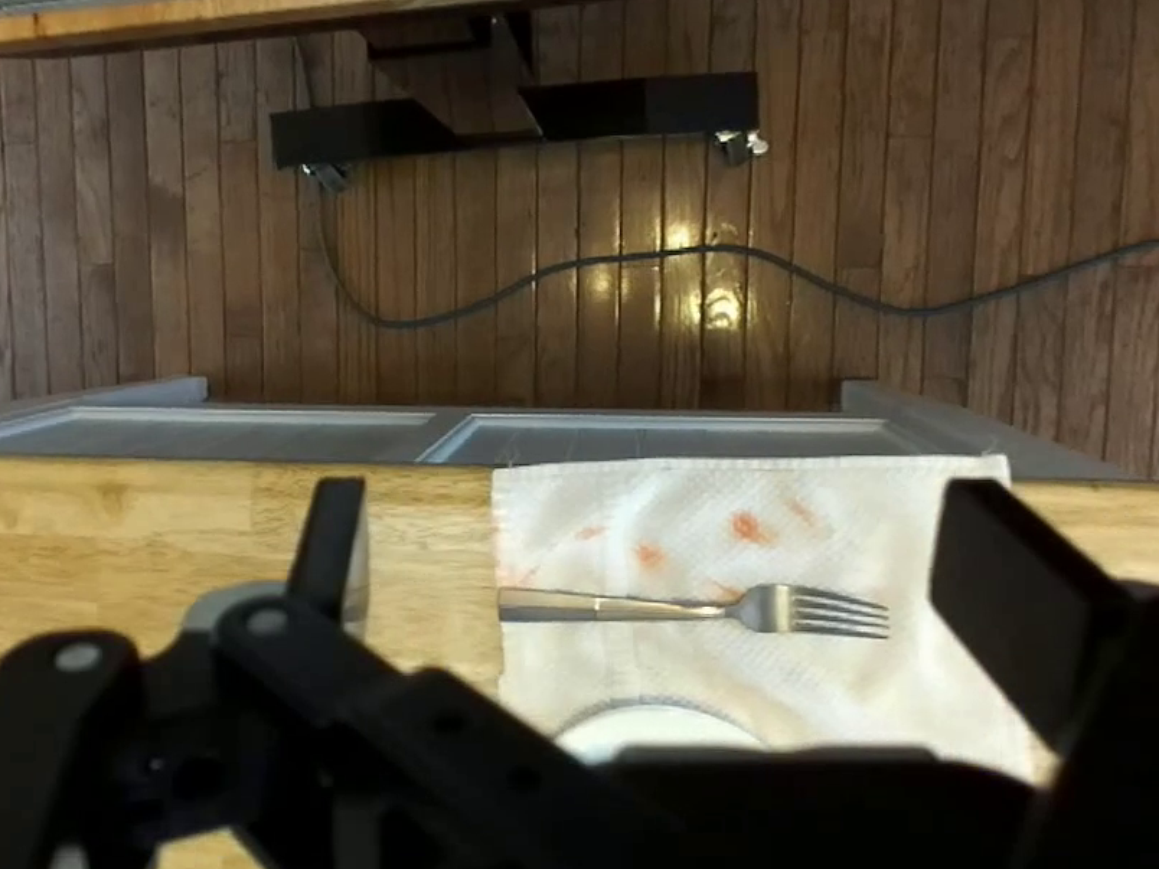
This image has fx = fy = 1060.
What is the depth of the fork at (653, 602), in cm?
58.6
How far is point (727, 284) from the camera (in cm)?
146.4
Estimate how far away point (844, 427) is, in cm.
107.4
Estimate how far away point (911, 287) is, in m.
1.430
